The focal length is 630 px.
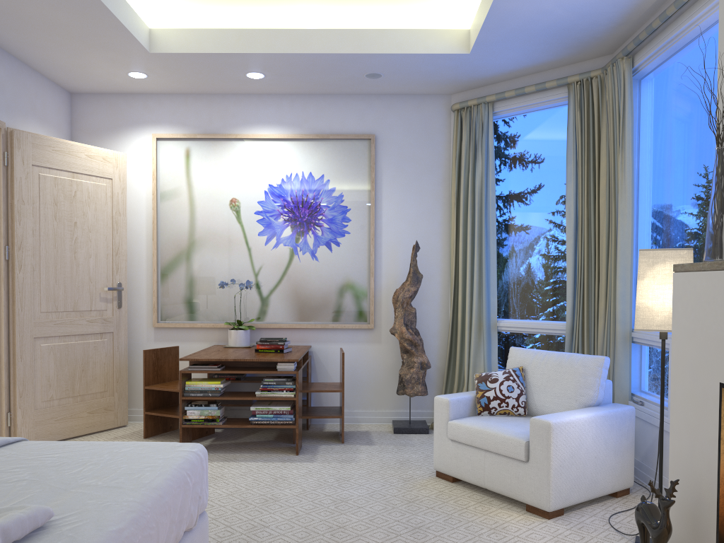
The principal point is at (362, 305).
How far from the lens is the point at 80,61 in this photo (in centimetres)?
406

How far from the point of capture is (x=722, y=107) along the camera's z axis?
6.53 ft

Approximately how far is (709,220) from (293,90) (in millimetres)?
3414

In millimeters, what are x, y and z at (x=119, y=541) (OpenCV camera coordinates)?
(-545, 531, 1409)

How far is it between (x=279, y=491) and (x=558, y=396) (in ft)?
4.99

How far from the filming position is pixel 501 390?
11.1ft

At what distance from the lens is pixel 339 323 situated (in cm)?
477

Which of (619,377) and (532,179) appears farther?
(532,179)

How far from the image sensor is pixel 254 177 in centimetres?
474

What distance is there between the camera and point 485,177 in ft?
14.6

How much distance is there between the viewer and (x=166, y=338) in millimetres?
4792

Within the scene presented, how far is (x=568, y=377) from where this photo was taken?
3.24 m

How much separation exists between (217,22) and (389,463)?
296cm

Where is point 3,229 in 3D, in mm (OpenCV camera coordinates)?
(-2214, -468, 3871)

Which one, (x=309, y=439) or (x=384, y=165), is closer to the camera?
(x=309, y=439)

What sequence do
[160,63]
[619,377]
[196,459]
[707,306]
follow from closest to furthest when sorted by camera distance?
1. [707,306]
2. [196,459]
3. [619,377]
4. [160,63]

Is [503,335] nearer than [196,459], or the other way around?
[196,459]

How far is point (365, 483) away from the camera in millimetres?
3339

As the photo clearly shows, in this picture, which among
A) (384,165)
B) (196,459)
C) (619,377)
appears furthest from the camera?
(384,165)

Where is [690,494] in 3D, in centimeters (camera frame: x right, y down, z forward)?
(104, 60, 198)

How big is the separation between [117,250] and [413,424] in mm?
2501

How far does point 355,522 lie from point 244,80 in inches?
123

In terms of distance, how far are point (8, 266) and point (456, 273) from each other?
3018 millimetres
